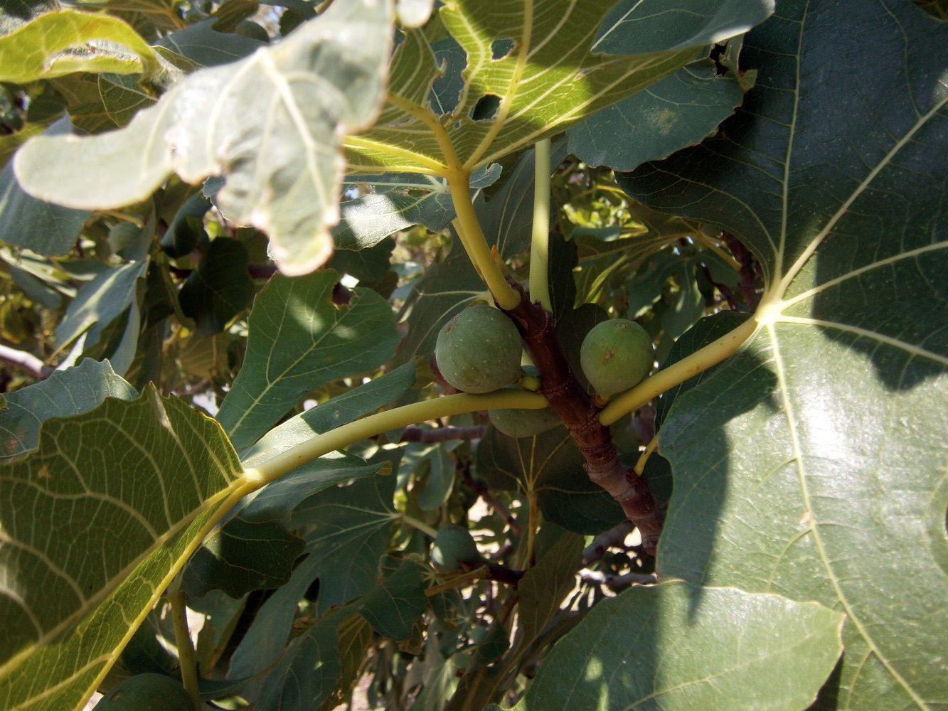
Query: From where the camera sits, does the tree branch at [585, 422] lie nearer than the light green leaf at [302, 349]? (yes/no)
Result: Yes.
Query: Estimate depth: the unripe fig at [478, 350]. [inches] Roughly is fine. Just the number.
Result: 13
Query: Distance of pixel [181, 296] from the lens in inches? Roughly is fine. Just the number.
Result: 26
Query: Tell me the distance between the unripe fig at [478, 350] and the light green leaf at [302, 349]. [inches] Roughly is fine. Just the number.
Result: 6
